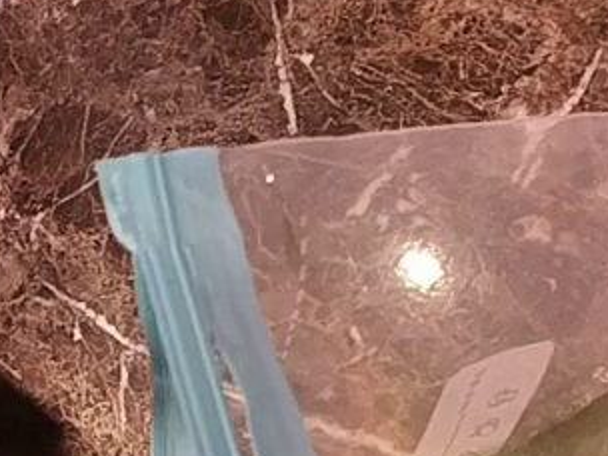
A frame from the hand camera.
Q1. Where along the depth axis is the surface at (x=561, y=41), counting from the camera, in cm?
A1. 27.1

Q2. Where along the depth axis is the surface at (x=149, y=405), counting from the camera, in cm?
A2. 31.5

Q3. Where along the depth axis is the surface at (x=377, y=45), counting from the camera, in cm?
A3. 31.7

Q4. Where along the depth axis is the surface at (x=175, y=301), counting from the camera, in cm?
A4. 8.6

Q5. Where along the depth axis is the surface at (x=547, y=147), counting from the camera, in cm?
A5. 26.1

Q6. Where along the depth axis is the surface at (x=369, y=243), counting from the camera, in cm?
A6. 28.5

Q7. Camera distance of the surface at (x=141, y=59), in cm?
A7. 39.8

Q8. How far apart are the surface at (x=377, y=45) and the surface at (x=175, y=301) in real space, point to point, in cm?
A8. 25.5

